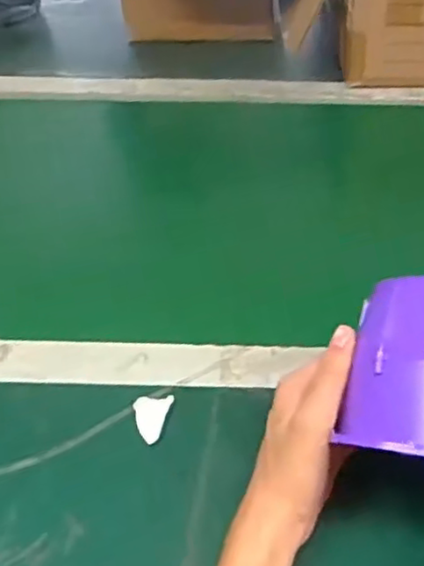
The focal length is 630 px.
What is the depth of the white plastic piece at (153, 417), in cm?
46.1
